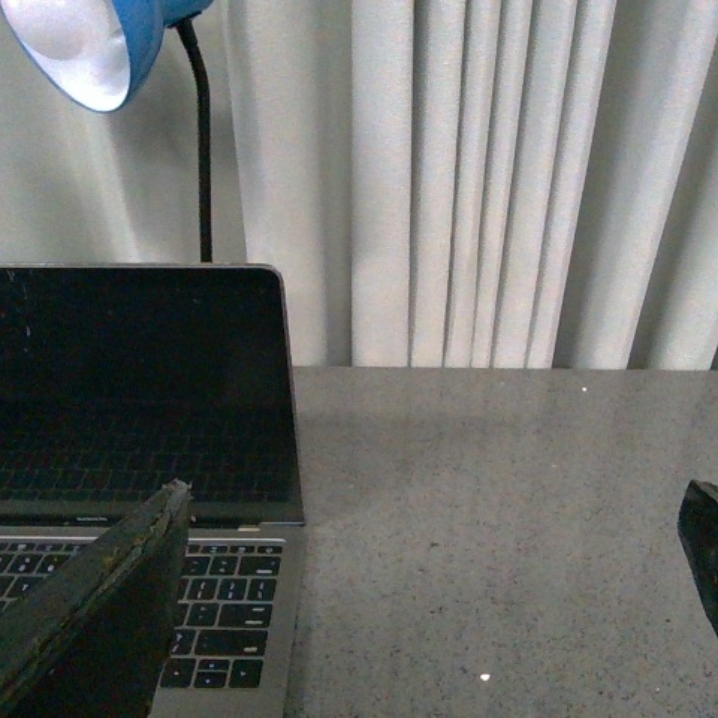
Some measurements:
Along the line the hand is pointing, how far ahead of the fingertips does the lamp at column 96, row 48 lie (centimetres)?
Approximately 31.9 centimetres
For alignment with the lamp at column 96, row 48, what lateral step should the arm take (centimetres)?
17.5 centimetres left
